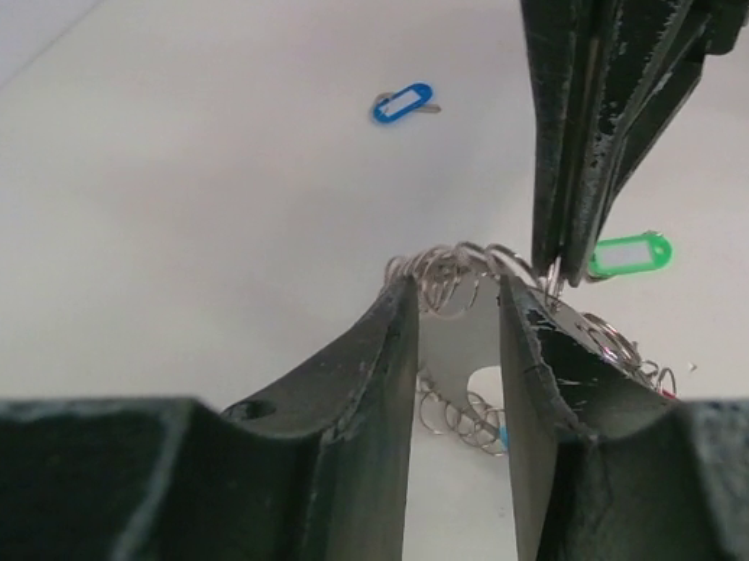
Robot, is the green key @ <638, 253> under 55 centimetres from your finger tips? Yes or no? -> Yes
